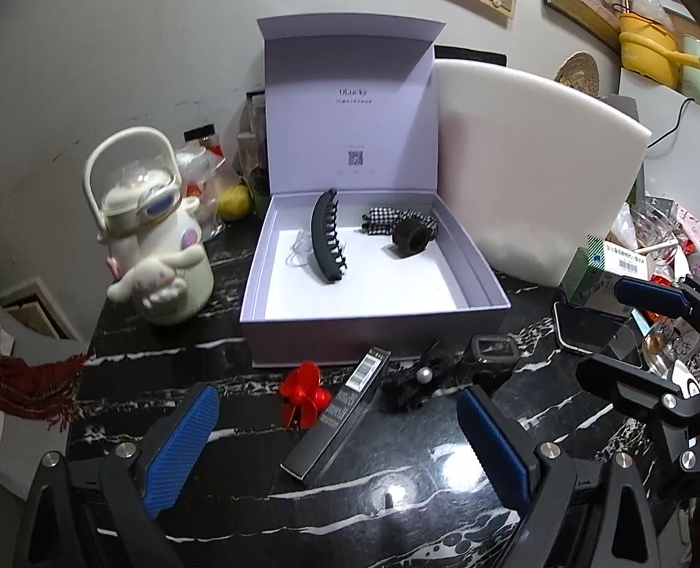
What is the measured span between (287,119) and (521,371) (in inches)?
15.39

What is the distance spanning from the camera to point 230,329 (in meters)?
0.285

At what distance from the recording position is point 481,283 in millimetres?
282

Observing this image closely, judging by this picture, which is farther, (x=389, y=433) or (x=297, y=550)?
(x=389, y=433)

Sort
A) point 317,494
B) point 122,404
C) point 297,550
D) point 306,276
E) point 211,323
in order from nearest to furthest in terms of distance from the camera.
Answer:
point 297,550 → point 317,494 → point 122,404 → point 211,323 → point 306,276

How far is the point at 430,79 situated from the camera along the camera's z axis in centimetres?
32.9

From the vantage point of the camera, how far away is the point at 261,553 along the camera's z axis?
0.134 meters

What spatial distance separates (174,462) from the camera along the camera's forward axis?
0.066 metres

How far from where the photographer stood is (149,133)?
206mm

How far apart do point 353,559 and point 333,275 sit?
268 millimetres

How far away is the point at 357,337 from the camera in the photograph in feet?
0.778

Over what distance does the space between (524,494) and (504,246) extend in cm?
34.1

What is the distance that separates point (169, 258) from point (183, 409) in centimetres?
18.2

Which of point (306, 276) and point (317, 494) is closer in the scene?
point (317, 494)

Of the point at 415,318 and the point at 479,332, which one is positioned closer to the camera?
the point at 415,318

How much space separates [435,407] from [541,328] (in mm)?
166

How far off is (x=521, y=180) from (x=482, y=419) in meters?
0.308

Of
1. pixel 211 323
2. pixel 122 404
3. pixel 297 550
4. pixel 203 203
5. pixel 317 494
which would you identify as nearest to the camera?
pixel 297 550

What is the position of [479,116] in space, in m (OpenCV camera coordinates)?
(0.153, -0.197, 0.293)

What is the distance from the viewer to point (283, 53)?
0.302m

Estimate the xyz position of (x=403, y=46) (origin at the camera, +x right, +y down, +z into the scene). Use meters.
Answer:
(0.076, -0.318, 0.308)

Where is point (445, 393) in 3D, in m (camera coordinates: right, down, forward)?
(0.082, 0.091, 0.236)

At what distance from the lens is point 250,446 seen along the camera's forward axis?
0.197 m
